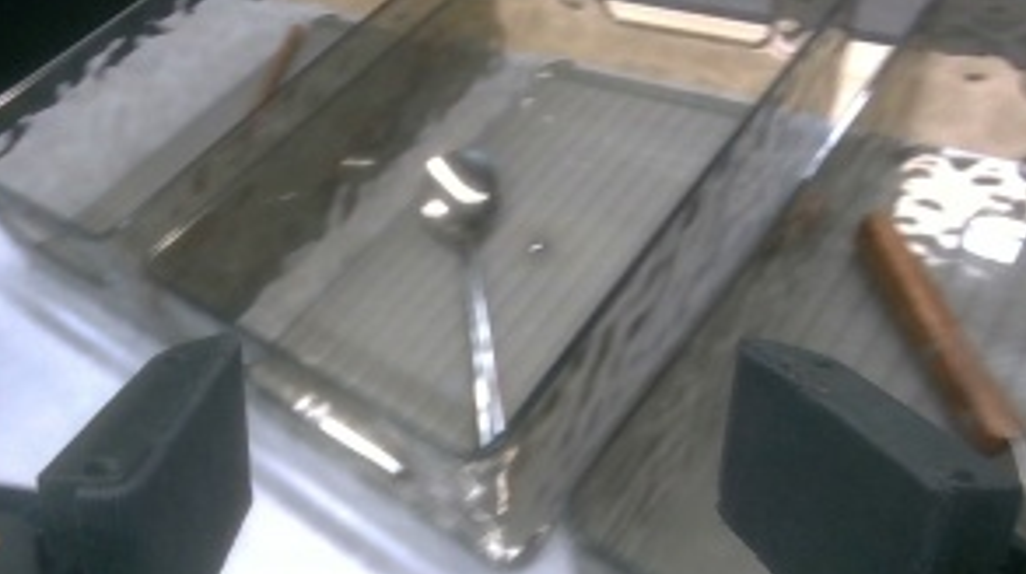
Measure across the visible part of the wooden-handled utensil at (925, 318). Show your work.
Real span ≈ 9.4 cm
Endpoints: (865, 221), (1007, 450)
Span in the image = √((1007 - 865)² + (450 - 221)²) = 269 px
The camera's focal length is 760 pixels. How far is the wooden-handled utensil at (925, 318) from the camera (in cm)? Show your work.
Distance from the camera = focal length · real span / span in the image = 760 · 9.4 / 269 = 26.6 cm
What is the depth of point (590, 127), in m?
0.38
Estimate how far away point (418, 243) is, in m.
0.35
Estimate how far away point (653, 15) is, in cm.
36.5
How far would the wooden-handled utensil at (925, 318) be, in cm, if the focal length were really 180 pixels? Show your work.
Distance from the camera = focal length · real span / span in the image = 180 · 9.4 / 269 = 6.3 cm
